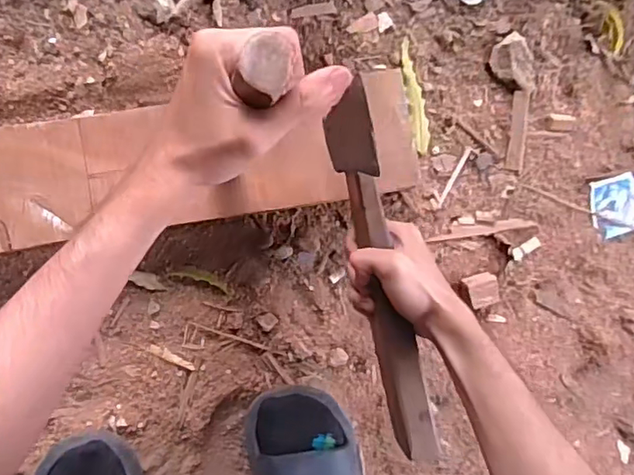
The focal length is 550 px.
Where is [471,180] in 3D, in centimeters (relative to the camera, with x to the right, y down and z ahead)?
(16.8, -6.4, 65.5)

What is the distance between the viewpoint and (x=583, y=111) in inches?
26.71

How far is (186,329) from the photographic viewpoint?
564 mm

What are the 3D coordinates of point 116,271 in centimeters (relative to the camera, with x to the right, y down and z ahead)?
(-12.2, 2.1, 32.0)

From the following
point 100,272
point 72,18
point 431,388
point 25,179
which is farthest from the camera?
point 431,388

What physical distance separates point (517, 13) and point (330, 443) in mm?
508

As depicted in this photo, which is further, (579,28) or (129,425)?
(579,28)

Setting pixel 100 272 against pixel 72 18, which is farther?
pixel 72 18

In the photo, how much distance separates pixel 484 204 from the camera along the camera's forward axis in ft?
2.15

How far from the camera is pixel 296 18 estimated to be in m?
0.59

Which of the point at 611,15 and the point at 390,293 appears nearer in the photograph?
the point at 390,293

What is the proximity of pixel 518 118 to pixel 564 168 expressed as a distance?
7.8cm

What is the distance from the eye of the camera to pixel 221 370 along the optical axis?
574 millimetres

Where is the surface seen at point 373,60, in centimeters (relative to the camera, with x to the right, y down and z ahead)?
(5.8, -19.1, 61.8)

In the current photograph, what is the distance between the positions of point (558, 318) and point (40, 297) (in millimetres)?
577

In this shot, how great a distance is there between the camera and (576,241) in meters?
0.68

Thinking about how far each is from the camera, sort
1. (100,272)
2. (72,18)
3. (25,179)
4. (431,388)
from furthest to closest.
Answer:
(431,388)
(72,18)
(25,179)
(100,272)

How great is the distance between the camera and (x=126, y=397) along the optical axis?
0.55 meters

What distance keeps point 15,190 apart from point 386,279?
34.2cm

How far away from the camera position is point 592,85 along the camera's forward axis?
0.69 m

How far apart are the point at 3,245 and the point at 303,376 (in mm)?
337

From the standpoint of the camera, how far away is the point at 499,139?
65.6 centimetres

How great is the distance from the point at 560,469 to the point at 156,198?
0.32 meters
